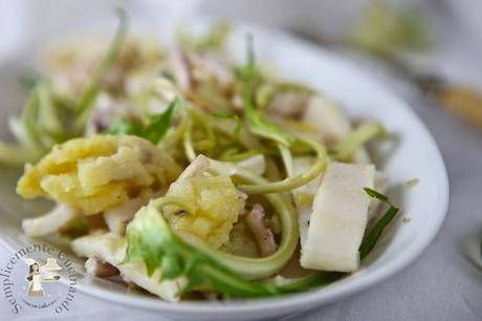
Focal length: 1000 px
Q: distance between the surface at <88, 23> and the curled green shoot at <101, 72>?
around 6.3 cm
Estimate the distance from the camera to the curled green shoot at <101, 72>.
around 43.1 cm
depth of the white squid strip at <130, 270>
around 30.3 cm
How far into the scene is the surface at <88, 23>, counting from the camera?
around 48.5 cm
